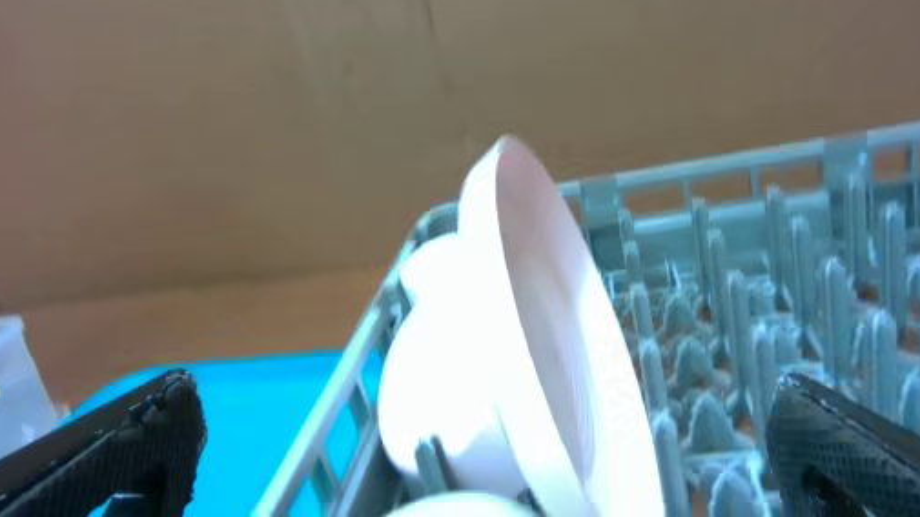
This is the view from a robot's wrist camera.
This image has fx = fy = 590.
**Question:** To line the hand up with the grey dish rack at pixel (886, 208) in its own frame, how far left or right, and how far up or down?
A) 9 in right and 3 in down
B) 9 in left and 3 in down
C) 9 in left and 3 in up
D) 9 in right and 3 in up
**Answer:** A

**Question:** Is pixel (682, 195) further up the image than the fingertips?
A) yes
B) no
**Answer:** A

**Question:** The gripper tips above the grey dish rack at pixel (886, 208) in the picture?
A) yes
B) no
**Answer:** B

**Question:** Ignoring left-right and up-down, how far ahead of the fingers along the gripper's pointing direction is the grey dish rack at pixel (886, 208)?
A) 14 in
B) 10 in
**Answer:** B

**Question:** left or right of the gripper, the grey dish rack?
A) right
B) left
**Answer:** A

